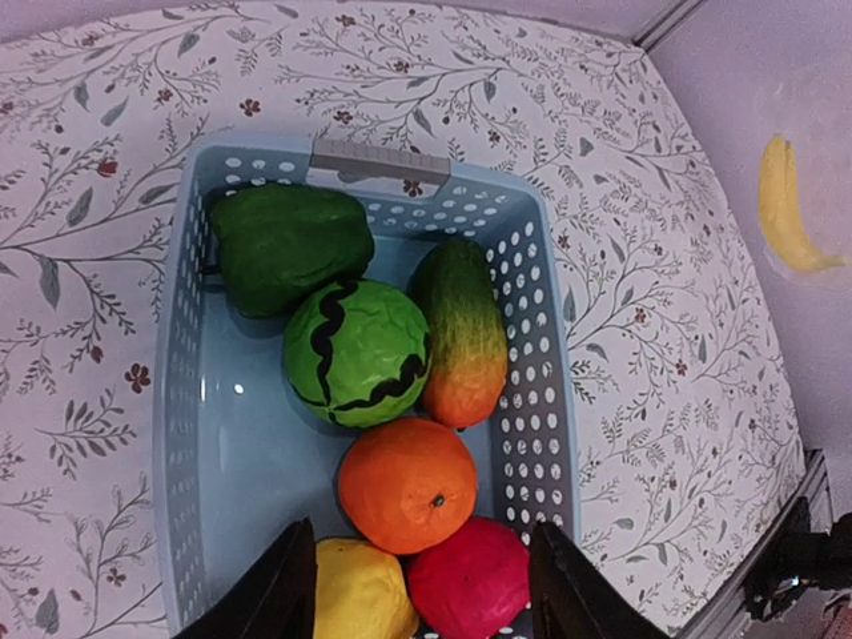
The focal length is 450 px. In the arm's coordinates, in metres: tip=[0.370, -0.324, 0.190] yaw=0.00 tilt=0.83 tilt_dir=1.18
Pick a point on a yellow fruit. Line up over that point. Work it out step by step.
Yellow fruit: at (362, 598)
Where the gripper would land: (307, 484)
Offset right in the picture ≈ 0.017 m
Offset up in the picture ≈ -0.052 m
Picture right, in the arm's axes = (cos(yaw), sin(yaw)) = (cos(0.00), sin(0.00)) = (1.000, 0.000)
Picture up, in the arm's axes = (-sin(yaw), cos(yaw)) = (0.000, 1.000)
Move = offset right * picture right + offset up * picture up = 0.017 * (1.000, 0.000) + (-0.052) * (0.000, 1.000) = (0.017, -0.052) m
Goal = tip + move = (0.370, -0.324) + (0.017, -0.052) = (0.387, -0.376) m
Length of the move = sqrt(0.017^2 + (-0.052)^2) = 0.055 m
Lined up already (within 0.02 m)? 0.055 >= 0.02, so no
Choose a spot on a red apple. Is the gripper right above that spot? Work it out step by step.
Red apple: at (469, 582)
Where the gripper would land: (307, 484)
Offset right in the picture ≈ 0.073 m
Offset up in the picture ≈ -0.049 m
Picture right, in the arm's axes = (cos(yaw), sin(yaw)) = (cos(0.00), sin(0.00)) = (1.000, 0.000)
Picture up, in the arm's axes = (-sin(yaw), cos(yaw)) = (0.000, 1.000)
Move = offset right * picture right + offset up * picture up = 0.073 * (1.000, 0.000) + (-0.049) * (0.000, 1.000) = (0.073, -0.049) m
Goal = tip + move = (0.370, -0.324) + (0.073, -0.049) = (0.443, -0.373) m
Length of the move = sqrt(0.073^2 + (-0.049)^2) = 0.088 m
Lined up (within 0.02 m)? 0.088 >= 0.02, so no
